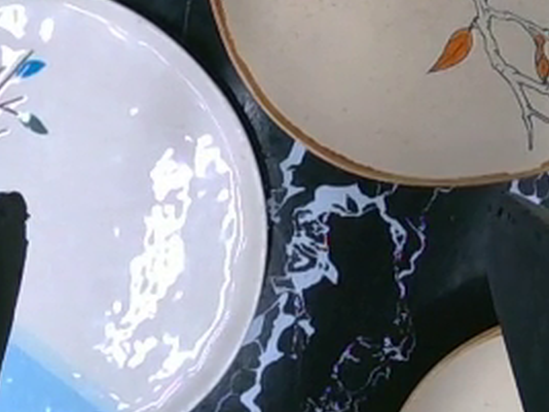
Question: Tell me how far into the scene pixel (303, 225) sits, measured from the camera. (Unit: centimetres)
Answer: 34.6 centimetres

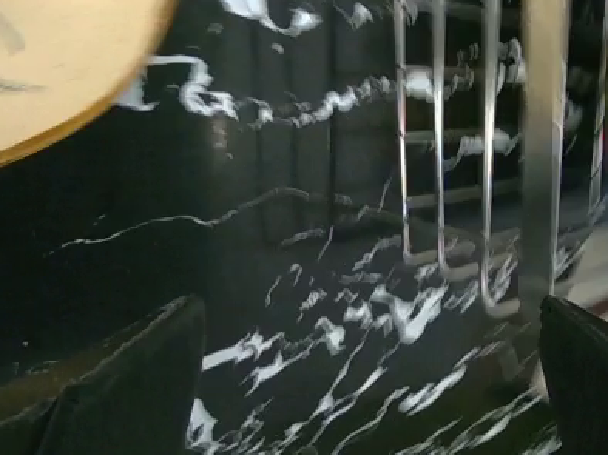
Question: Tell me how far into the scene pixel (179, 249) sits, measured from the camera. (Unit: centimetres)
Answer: 24.1 centimetres

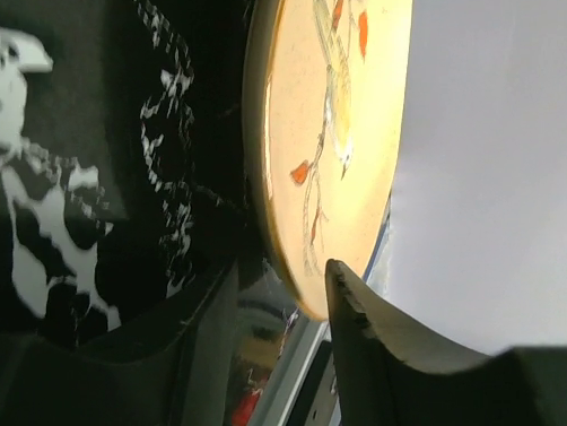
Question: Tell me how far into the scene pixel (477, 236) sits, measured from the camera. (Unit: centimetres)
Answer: 45.9 centimetres

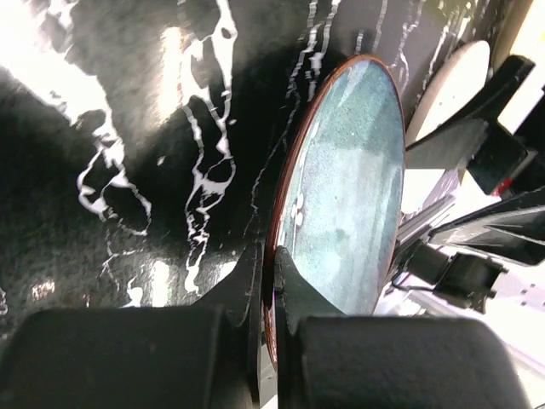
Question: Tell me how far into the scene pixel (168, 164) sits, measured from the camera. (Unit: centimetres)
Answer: 13.8 centimetres

